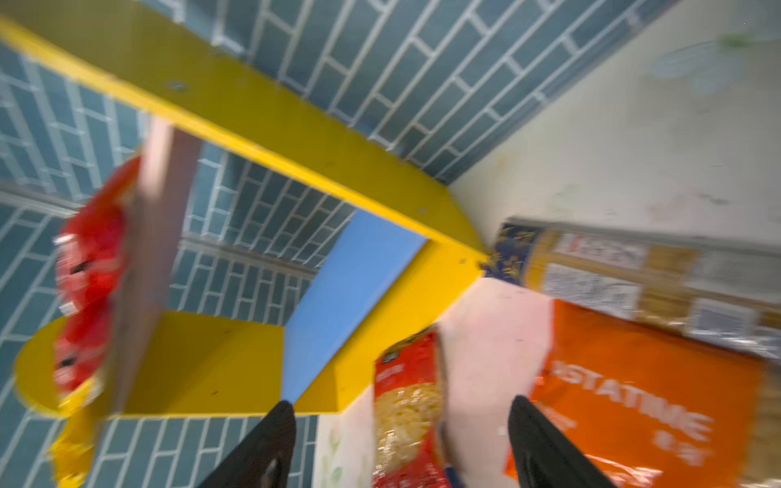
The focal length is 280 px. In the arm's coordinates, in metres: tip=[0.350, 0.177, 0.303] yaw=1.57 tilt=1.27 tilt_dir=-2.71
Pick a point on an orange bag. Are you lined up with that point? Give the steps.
Orange bag: at (649, 397)
Where the gripper would land if lowered vertically: (640, 428)
Error right in the picture ≈ 0.015 m
Error up in the picture ≈ 0.019 m
Picture right, in the arm's axes = (cos(yaw), sin(yaw)) = (cos(1.57), sin(1.57)) = (0.001, 1.000)
Picture up, in the arm's axes = (-sin(yaw), cos(yaw)) = (-1.000, 0.001)
Move = error right × picture right + error up × picture up = 0.015 × (0.001, 1.000) + 0.019 × (-1.000, 0.001) = (-0.019, 0.015) m
New position = tip + move = (0.350, 0.177) + (-0.019, 0.015) = (0.331, 0.192) m
Distance to move = √((-0.019)² + 0.015²) = 0.024 m
Lined up (within 0.02 m)? 0.024 ≥ 0.02, so no
